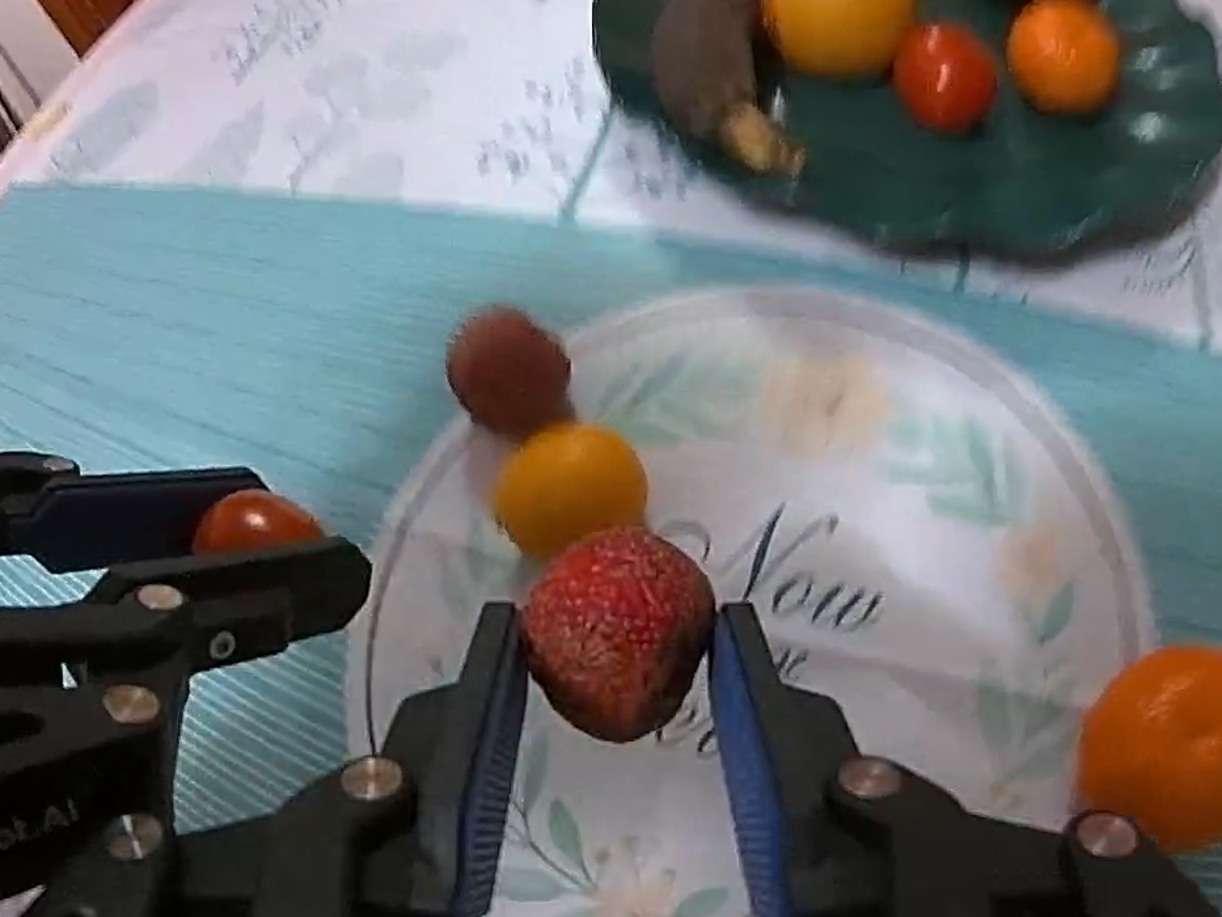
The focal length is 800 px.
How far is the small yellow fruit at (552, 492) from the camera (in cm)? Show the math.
Actual size ≈ 3.7 cm
Opposite edges: (492, 514), (639, 461)
Apparent size = √((639 - 492)² + (514 - 461)²) = 156 px
Depth = focal length · actual size / apparent size = 800 · 3.7 / 156 = 19.0 cm
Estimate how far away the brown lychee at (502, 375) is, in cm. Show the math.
Actual size ≈ 3.1 cm
Opposite edges: (453, 395), (564, 350)
Apparent size = √((564 - 453)² + (395 - 350)²) = 120 px
Depth = focal length · actual size / apparent size = 800 · 3.1 / 120 = 20.7 cm
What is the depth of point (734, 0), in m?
0.25
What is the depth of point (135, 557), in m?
0.14
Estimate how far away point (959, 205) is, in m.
0.22
